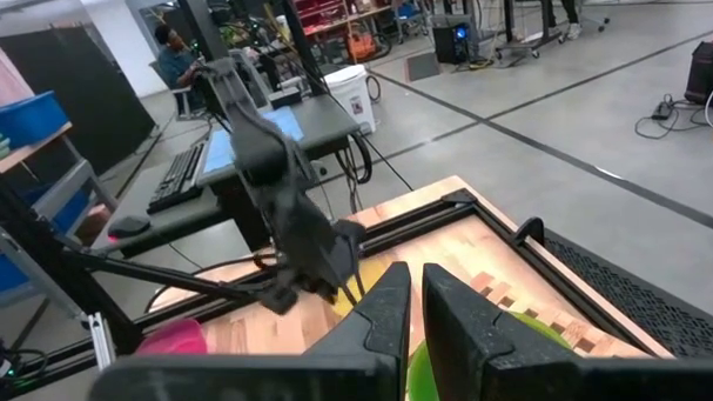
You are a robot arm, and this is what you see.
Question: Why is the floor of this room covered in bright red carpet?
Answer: The floor isn't covered in red carpet; it is a hard, smooth grey floor with dark lines.

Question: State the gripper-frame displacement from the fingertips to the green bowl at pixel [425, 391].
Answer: Right by 2.1 cm / down by 15.7 cm / forward by 11.3 cm.

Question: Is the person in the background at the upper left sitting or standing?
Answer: Sitting

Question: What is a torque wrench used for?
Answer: It is used to tighten a bolt or nut to a specific amount of turning force.

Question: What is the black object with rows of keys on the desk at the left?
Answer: A computer keyboard

